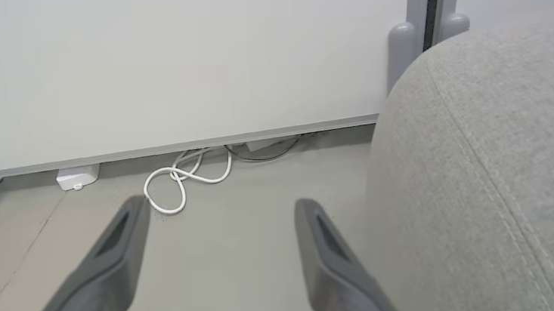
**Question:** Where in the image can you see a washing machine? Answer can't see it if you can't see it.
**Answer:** can't see it

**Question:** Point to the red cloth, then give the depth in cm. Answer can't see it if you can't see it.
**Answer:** can't see it

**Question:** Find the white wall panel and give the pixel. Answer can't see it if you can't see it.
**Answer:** column 122, row 33

